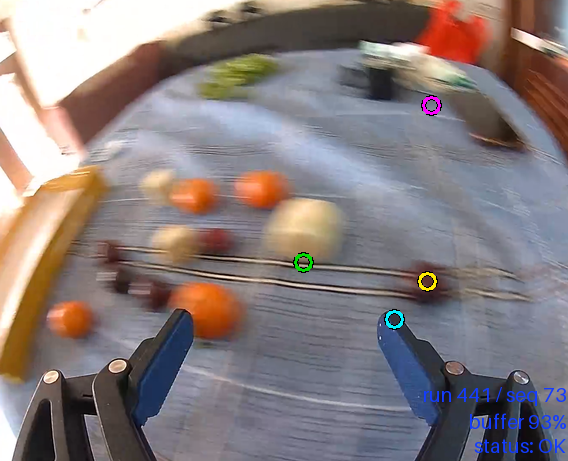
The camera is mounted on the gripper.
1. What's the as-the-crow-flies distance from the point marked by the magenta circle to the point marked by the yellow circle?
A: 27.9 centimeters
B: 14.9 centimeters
A: 27.9 centimeters
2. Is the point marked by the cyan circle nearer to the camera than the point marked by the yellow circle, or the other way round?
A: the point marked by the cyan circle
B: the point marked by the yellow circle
A: the point marked by the cyan circle
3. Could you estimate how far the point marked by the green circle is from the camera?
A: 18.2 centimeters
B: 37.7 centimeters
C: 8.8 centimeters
A: 18.2 centimeters
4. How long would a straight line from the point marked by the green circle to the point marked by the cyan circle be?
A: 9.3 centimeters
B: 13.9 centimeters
A: 9.3 centimeters
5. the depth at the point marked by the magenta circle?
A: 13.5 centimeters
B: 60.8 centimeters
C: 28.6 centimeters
C: 28.6 centimeters
